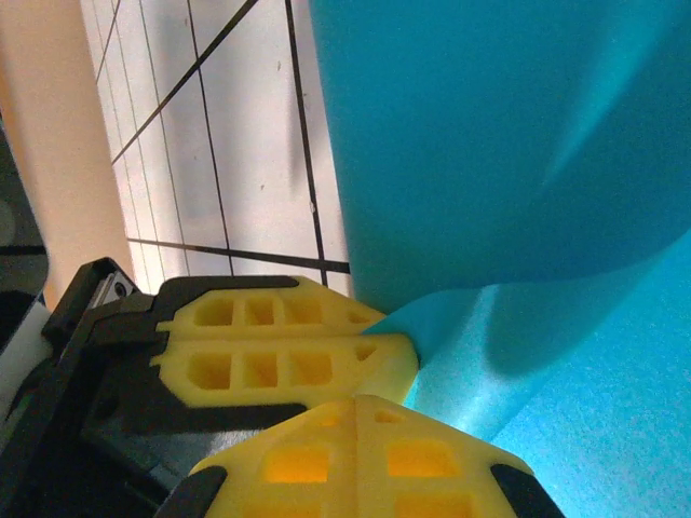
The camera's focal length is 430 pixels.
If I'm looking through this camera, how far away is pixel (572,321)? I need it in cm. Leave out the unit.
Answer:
7.9
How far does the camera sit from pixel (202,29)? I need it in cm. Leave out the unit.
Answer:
20.7
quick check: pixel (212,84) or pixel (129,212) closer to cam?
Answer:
pixel (212,84)
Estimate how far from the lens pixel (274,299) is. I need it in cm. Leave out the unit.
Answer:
12.2
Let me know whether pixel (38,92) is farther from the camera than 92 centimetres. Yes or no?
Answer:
no
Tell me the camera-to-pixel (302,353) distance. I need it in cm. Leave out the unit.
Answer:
10.6
